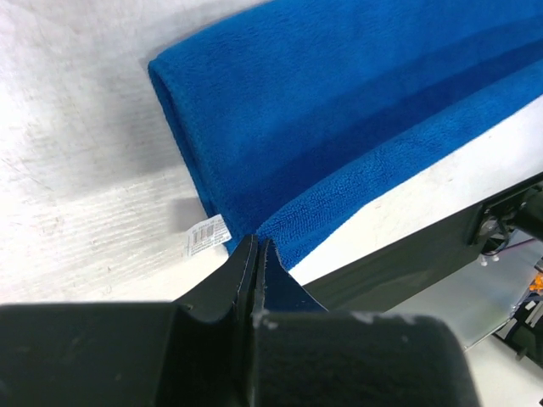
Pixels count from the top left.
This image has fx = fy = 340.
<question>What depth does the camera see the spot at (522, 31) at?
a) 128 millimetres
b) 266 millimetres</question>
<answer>b</answer>
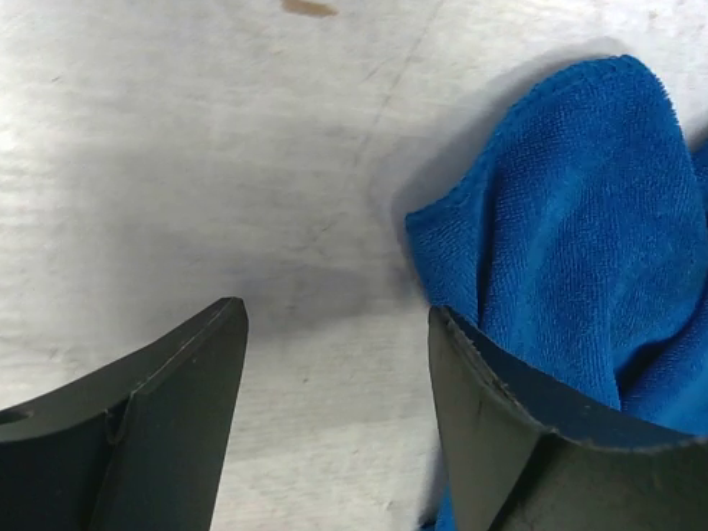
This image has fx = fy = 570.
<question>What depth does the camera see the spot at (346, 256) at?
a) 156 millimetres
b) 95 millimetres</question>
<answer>a</answer>
